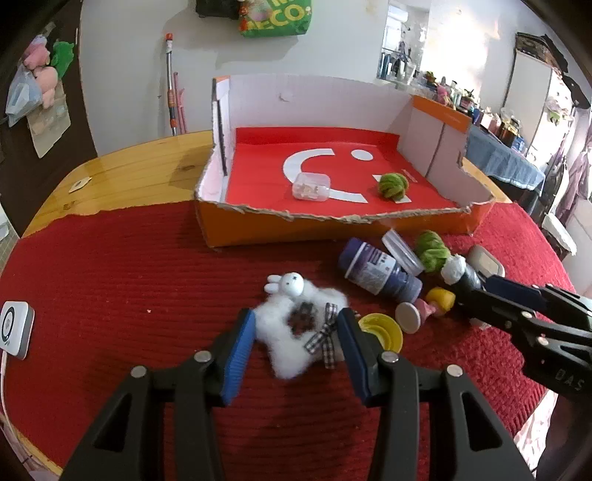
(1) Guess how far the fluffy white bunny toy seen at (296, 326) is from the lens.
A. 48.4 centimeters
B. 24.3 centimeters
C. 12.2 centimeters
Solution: C.
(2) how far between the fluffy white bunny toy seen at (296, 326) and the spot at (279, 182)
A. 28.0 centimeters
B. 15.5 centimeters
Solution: B.
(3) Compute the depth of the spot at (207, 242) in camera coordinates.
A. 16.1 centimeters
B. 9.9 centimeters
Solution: A.
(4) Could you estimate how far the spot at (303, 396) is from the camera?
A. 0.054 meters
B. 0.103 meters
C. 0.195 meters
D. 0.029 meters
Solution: B.
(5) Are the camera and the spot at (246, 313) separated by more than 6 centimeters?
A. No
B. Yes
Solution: B.
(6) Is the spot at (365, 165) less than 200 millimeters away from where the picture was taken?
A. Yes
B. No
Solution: B.
